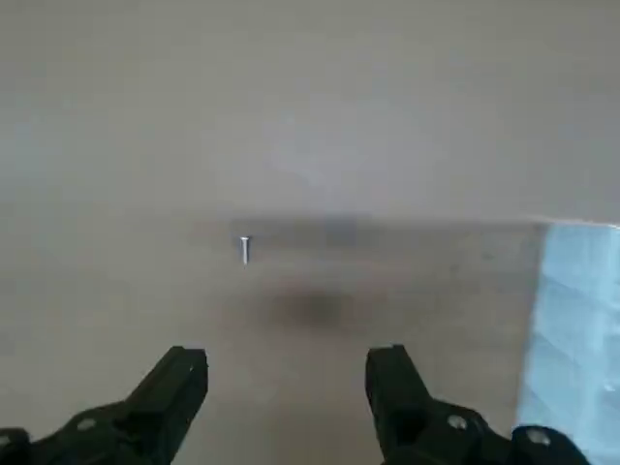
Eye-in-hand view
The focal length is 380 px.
How far away from the viewer does pixel (262, 327) sit (cm)?
37.9 cm

How far into the scene is pixel (572, 262), counting from the camera (cm)?
36.0 cm

How far from pixel (1, 282) is pixel (11, 160) (cm)?
12.5 cm

How far away from the viewer does pixel (11, 160) sit (cm)?
36.6 cm

How long would a straight line from pixel (572, 262) to pixel (214, 169) be (cm)?
35.7 cm

How far into the scene is pixel (568, 227), counting from the camera (cm)?
35.8 cm

Pixel (214, 169) is less than 80 cm from camera, true? True or false?
true

